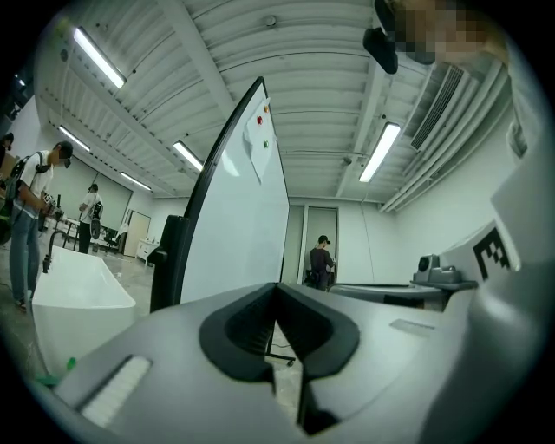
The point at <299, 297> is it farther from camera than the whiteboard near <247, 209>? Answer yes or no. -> No.
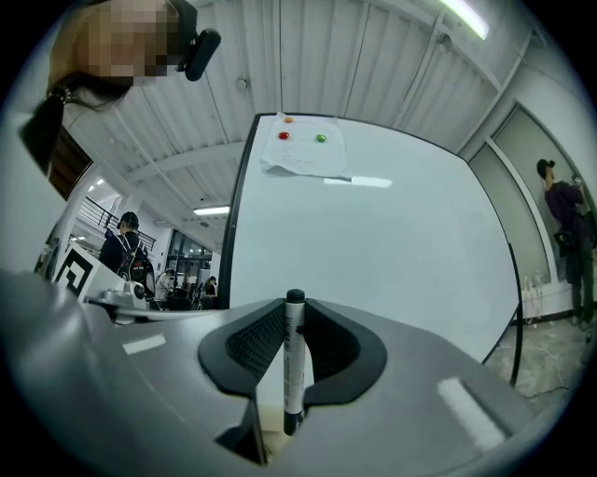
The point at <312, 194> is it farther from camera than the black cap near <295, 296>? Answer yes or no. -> Yes.
